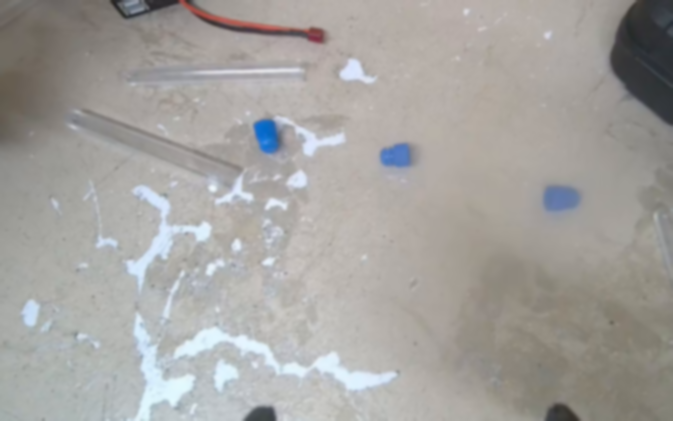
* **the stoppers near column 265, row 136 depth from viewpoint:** 30.6 cm
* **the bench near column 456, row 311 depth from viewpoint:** 24.7 cm
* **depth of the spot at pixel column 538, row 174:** 26.5 cm
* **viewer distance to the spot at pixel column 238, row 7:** 37.3 cm
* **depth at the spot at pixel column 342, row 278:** 27.0 cm
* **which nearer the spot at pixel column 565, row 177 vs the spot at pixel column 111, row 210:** the spot at pixel column 565, row 177
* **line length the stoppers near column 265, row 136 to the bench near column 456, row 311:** 18.0 cm
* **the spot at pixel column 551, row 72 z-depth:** 29.1 cm
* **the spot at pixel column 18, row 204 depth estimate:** 34.0 cm
